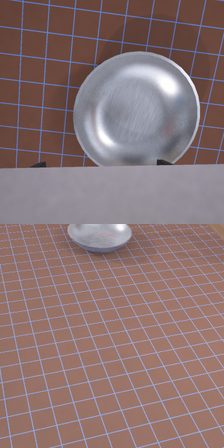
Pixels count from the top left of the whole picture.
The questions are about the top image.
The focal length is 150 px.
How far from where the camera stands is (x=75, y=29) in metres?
0.177

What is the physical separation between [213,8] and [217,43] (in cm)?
4.3

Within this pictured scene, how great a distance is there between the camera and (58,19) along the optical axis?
0.173 meters

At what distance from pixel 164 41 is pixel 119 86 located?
0.259ft

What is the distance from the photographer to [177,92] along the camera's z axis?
7.26 inches

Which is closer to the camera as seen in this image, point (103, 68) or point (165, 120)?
point (103, 68)

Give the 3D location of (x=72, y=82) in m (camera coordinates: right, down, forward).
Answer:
(-0.052, -0.039, 0.186)

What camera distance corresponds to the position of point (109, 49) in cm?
18.5

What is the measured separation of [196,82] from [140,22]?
10.6 centimetres

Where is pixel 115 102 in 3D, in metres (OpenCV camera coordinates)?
(0.005, -0.012, 0.192)

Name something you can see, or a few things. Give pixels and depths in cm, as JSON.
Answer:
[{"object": "bowl", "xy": [136, 111], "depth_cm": 19.6}]

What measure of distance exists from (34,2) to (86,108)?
0.141m

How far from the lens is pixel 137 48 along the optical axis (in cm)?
18.9

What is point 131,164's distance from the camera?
188 millimetres

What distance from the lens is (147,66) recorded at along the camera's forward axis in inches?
6.90

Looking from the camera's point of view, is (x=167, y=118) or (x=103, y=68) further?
(x=167, y=118)

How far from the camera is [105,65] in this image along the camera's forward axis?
15.9cm

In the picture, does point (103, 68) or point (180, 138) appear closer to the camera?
point (103, 68)
